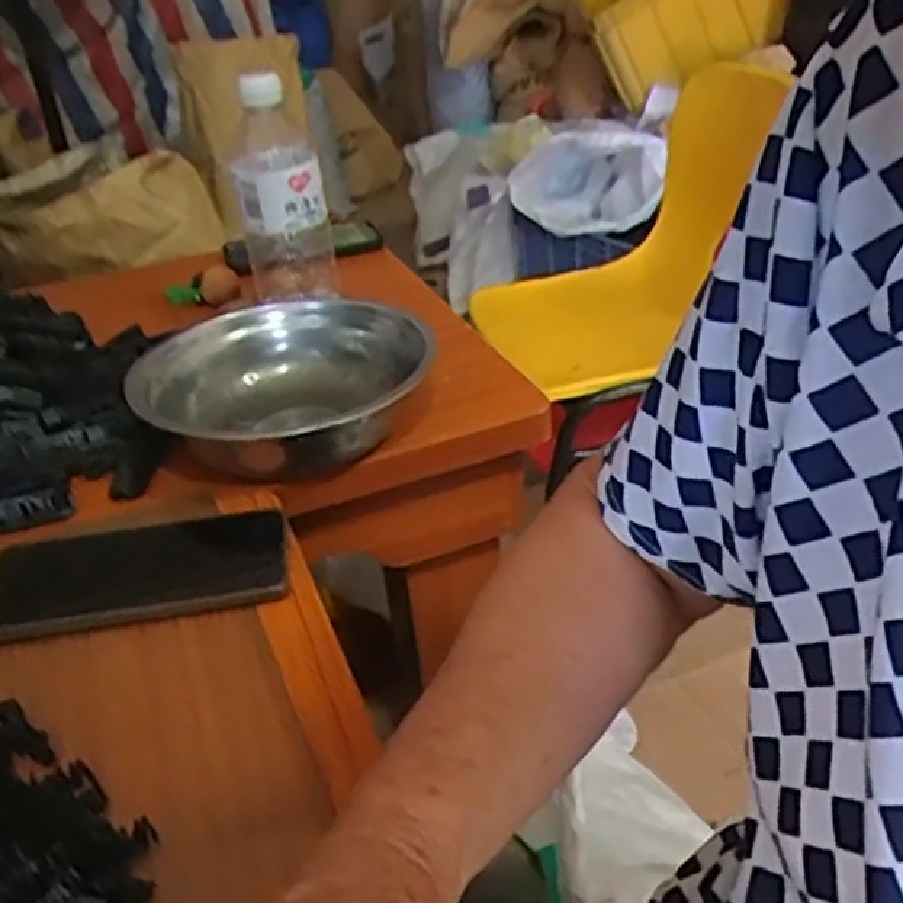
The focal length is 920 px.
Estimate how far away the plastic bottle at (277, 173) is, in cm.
75.4
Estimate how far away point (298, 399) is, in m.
0.63
